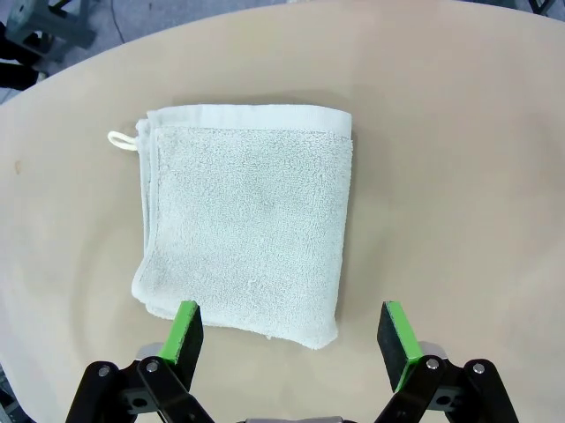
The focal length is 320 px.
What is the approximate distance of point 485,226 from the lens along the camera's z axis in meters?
0.221

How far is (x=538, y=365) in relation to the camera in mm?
224

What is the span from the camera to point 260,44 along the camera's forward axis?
0.234 metres

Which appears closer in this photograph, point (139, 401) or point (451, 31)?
point (139, 401)

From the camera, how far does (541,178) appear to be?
0.202 metres

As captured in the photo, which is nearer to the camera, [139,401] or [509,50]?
[139,401]

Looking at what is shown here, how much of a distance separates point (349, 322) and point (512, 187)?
17.9 cm

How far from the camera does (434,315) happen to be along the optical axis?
0.790 ft

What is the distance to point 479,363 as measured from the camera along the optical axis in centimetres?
8.1

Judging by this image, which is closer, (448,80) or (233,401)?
(448,80)

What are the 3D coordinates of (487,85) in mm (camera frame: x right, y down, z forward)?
(162, -107, 202)

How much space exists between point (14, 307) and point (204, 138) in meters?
0.451

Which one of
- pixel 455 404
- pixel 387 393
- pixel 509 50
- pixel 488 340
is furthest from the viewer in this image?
pixel 387 393

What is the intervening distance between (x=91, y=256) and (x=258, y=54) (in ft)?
0.879

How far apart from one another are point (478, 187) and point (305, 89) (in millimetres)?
156

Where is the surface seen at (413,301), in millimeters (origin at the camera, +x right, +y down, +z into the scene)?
(107, 68, 243)

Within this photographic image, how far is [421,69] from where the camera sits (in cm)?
21.2

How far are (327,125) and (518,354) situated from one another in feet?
0.910

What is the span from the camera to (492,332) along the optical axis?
23.1cm

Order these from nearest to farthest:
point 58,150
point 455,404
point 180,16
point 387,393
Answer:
1. point 455,404
2. point 387,393
3. point 58,150
4. point 180,16

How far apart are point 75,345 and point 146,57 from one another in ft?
1.206

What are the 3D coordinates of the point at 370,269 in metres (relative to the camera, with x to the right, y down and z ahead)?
(0.069, 0.039, 0.246)

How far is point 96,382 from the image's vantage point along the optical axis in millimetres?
81
